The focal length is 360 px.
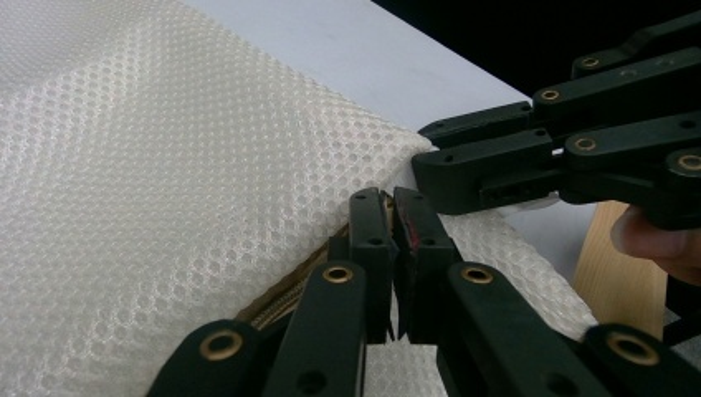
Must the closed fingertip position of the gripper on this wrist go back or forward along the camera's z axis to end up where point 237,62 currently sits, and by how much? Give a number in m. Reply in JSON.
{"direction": "forward", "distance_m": 0.048}

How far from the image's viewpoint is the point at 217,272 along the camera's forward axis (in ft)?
0.310

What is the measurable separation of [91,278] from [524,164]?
0.442 ft

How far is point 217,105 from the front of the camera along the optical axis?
15.4cm

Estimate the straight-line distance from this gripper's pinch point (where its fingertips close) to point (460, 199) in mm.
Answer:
26

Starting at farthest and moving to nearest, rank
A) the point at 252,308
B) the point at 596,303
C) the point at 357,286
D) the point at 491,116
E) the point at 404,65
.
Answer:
1. the point at 404,65
2. the point at 596,303
3. the point at 491,116
4. the point at 252,308
5. the point at 357,286

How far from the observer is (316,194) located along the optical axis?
0.336 ft

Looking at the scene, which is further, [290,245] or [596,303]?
[596,303]

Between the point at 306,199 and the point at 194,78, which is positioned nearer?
the point at 306,199

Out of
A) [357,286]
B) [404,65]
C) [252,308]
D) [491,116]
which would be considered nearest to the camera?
[357,286]

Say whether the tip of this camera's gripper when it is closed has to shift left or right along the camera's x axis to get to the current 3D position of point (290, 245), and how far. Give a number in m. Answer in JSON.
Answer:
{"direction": "left", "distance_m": 0.026}

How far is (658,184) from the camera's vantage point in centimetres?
9.3

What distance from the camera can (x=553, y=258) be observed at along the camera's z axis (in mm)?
190

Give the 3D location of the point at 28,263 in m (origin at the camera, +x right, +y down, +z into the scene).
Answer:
(-0.100, 0.020, 0.110)

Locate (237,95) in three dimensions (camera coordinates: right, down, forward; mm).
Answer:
(-48, -44, 150)

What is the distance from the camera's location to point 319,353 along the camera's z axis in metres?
0.049

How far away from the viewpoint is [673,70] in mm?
108

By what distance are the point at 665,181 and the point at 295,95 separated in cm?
11.5

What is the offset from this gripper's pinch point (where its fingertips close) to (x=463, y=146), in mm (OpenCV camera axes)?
(26, -24, 0)

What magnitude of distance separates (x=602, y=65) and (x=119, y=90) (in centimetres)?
20.4

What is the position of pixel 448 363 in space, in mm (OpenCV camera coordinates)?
(19, 31, 68)

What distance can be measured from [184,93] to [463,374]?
162mm

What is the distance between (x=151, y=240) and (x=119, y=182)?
0.042m

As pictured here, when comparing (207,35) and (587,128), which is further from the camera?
(207,35)

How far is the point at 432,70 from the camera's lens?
289 mm

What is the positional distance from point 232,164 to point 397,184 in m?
0.063

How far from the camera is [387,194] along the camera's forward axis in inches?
4.09
